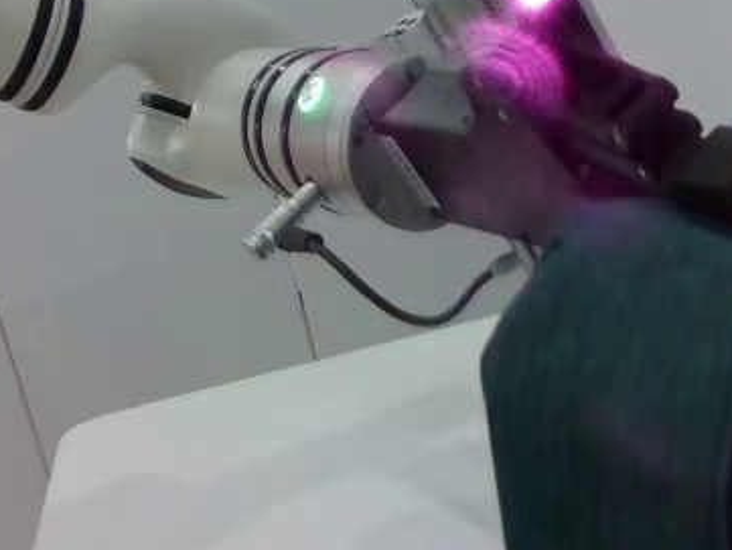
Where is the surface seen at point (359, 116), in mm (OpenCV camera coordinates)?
(-2, -54, 417)

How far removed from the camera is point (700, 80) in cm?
104.0

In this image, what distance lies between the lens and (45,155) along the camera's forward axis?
1.462 metres

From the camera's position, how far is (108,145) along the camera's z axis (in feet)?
4.799

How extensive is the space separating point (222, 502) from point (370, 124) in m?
0.274

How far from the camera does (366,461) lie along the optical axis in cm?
63.4

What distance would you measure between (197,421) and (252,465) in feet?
0.310

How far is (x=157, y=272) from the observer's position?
1506 millimetres

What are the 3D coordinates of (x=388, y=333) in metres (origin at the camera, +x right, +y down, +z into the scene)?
(0.028, 0.074, 1.542)

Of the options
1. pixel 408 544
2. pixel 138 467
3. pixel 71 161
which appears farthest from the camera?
pixel 71 161

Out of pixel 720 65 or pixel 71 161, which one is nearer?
pixel 720 65

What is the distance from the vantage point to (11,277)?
4.914 ft

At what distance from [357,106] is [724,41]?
2.110 feet

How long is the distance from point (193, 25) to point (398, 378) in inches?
12.28

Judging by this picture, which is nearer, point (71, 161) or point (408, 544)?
point (408, 544)

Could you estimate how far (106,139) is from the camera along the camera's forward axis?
1461 millimetres

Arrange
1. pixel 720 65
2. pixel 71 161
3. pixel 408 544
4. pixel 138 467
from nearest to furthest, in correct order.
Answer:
pixel 408 544
pixel 138 467
pixel 720 65
pixel 71 161

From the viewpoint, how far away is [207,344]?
1533mm

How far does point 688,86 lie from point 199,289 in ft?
2.244

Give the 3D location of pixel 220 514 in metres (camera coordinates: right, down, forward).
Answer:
(-0.072, 0.118, 0.610)

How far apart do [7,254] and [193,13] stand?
3.489ft

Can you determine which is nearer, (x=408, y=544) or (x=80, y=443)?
(x=408, y=544)

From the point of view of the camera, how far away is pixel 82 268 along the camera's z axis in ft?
4.922
